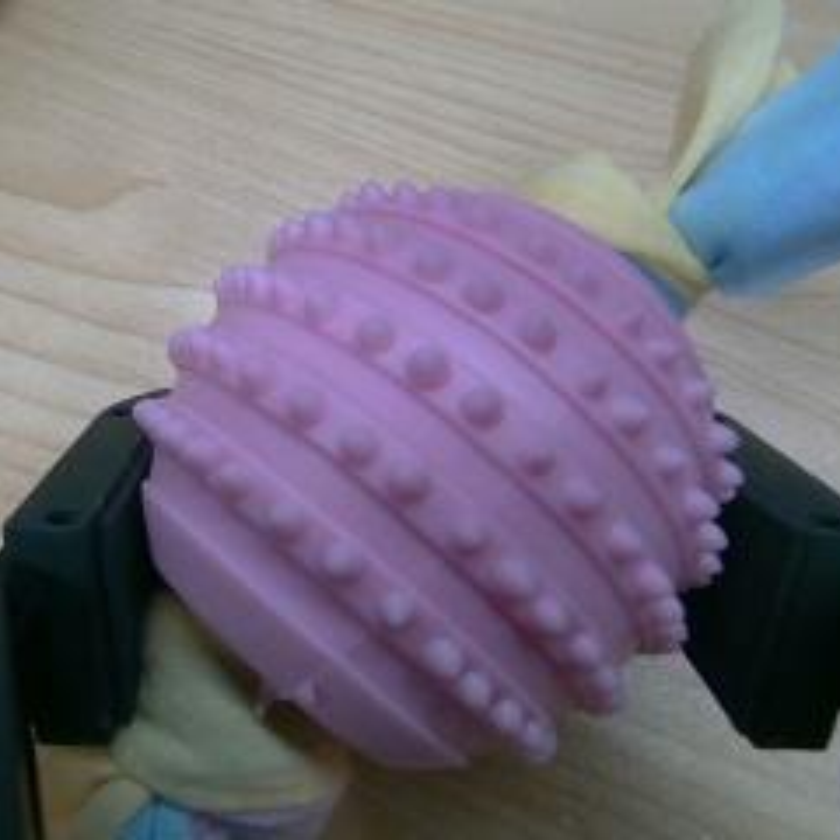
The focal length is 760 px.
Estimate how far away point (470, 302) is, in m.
0.062
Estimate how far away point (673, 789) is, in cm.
11.3
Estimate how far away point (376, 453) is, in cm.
5.9
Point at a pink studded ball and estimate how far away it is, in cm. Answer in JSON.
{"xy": [442, 481], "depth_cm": 5.9}
